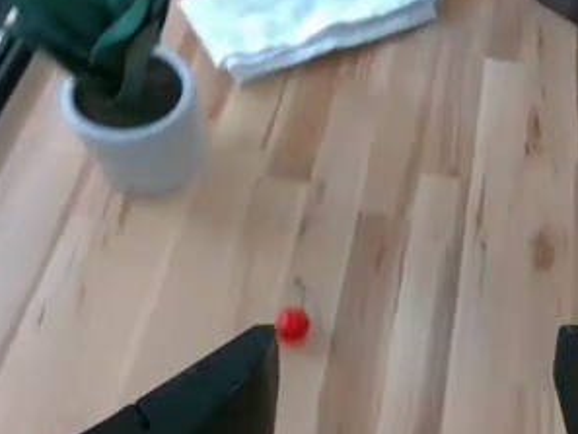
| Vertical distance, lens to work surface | 44.7 cm |
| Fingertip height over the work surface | 34.2 cm |
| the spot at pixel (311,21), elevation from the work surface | 1.5 cm |
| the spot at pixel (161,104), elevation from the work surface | 7.0 cm |
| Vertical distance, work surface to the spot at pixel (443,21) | 0.0 cm |
